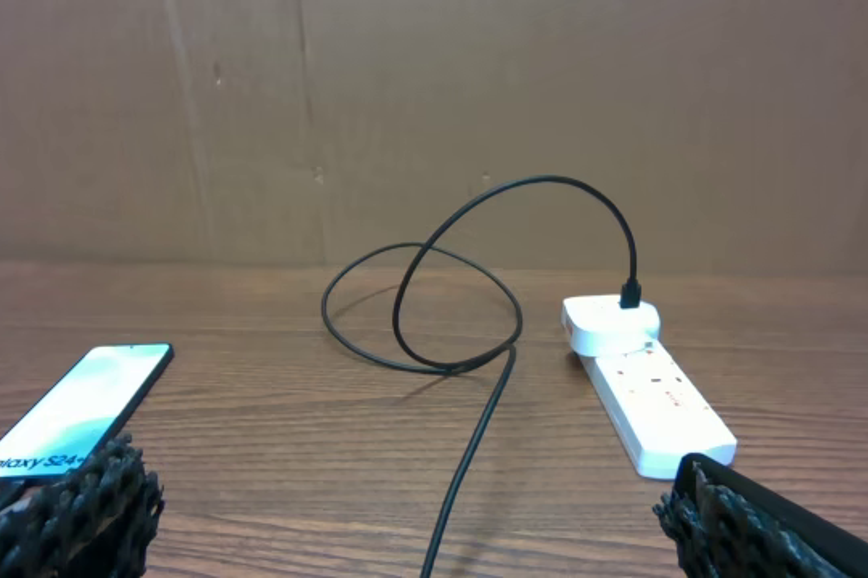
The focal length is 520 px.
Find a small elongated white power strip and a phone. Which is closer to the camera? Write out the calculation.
Small elongated white power strip: pixel (667, 423), depth ≈ 33.8 cm
Phone: pixel (84, 408), depth ≈ 39.2 cm
Depths: 33.8 < 39.2
Closer: small elongated white power strip
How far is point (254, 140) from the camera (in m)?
0.596
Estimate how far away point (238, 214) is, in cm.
63.9
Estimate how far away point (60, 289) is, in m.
0.604
